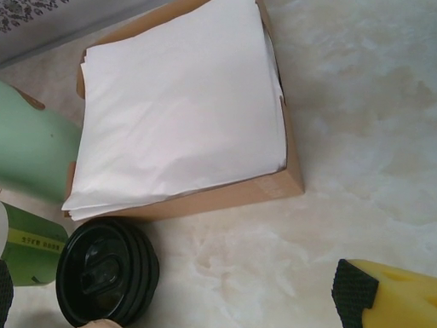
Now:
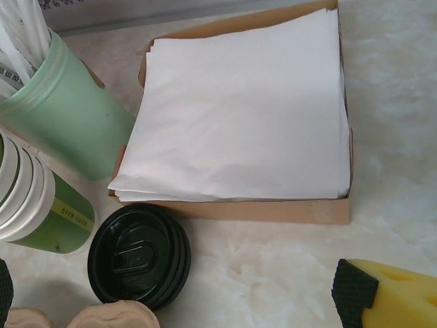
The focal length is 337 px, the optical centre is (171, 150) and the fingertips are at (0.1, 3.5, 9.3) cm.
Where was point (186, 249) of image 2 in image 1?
[148, 254]
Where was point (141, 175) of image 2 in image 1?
[93, 188]
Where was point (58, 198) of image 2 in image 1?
[14, 228]
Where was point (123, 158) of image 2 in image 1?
[75, 175]
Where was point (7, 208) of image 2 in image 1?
out of view
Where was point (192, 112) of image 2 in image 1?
[132, 114]
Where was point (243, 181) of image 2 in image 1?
[189, 173]
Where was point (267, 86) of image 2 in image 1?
[198, 71]
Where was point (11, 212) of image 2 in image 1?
out of view
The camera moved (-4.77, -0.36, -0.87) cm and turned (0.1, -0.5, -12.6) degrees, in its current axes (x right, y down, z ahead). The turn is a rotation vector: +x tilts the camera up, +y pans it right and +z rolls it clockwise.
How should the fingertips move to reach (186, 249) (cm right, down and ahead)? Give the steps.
Same point in image 1: (148, 254)
Lens distortion: small
Without the rotation = (148, 254) rotated by (-0.1, 0.5, 12.6) degrees = (129, 247)
Shift in x = 129 − 186 = -57 px
Pixels from centre = 129 − 171 = -42 px
Depth = (focal length × move right − pixels from centre × move ahead) ÷ shift = (337 × (-4.77) − (-42) × (-0.87)) ÷ (-57) = (-1607.49 − 36.54) ÷ (-57) = -1644.03 ÷ (-57) = 28.8 cm
Right of the camera = (x − centre x) × depth ÷ focal length = (186 − 171) × 28.8 ÷ 337 = 1.3 cm
Down from the camera = (y − centre y) × depth ÷ focal length = (249 − 150) × 28.8 ÷ 337 = 8.5 cm
Offset = (right, down, depth) − fingertips = (1.3, 8.5, 28.8) − (0.1, 3.5, 9.3) = (1.2, 5.0, 19.5) cm
Between the fingers? no
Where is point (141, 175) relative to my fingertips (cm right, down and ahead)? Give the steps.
Same point in image 1: (93, 188)
Lens distortion: small
Without the rotation = (93, 188) rotated by (-0.1, 0.5, 12.6) degrees = (90, 171)
Shift in x = 90 − 141 = -51 px
Pixels from centre = 90 − 171 = -81 px
Depth = (focal length × move right − pixels from centre × move ahead) ÷ shift = (337 × (-4.77) − (-81) × (-0.87)) ÷ (-51) = (-1607.49 − 70.47) ÷ (-51) = -1677.96 ÷ (-51) = 32.9 cm
Right of the camera = (x − centre x) × depth ÷ focal length = (141 − 171) × 32.9 ÷ 337 = -2.9 cm
Down from the camera = (y − centre y) × depth ÷ focal length = (175 − 150) × 32.9 ÷ 337 = 2.4 cm
Offset = (right, down, depth) − fingertips = (-2.9, 2.4, 32.9) − (0.1, 3.5, 9.3) = (-3.0, -1.1, 23.6) cm
Between the fingers? no
